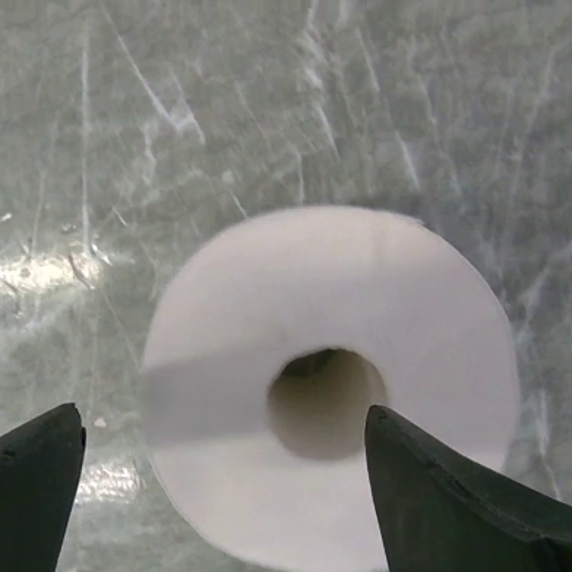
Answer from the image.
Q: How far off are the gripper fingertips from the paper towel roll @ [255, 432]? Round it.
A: 0.02 m
